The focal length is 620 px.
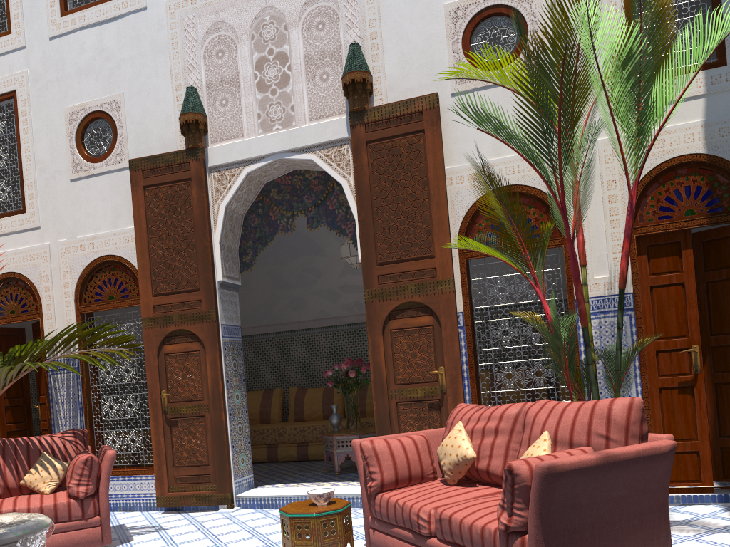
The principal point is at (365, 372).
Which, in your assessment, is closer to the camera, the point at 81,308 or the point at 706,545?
the point at 706,545

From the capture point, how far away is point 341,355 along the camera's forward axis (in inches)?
257

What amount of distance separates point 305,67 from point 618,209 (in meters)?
2.21

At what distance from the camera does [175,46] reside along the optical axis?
4.43 metres

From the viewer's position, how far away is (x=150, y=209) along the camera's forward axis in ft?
14.5

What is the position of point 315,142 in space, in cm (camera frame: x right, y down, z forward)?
(-32, -151, 409)

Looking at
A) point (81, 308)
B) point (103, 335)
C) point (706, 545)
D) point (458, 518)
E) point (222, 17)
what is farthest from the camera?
point (81, 308)

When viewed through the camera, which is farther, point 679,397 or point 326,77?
point 326,77

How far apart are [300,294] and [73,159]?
8.50 ft

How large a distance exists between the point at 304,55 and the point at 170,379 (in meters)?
2.37

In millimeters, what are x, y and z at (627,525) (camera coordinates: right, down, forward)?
(872, 509, 2072)

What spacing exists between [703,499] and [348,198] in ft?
9.00

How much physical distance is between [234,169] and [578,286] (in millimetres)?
2586

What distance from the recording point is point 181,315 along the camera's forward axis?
4353mm

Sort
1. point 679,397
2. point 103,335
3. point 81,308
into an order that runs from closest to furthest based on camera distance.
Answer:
point 679,397
point 103,335
point 81,308

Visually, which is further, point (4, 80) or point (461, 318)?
point (4, 80)

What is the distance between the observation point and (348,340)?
6.51 m

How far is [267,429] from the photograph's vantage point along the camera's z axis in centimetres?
607

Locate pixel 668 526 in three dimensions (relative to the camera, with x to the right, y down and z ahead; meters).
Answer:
(1.05, 0.54, 2.16)

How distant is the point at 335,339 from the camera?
258 inches

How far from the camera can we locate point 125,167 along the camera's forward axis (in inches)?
180

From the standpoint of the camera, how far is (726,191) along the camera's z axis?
3377mm

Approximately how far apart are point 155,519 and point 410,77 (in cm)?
334
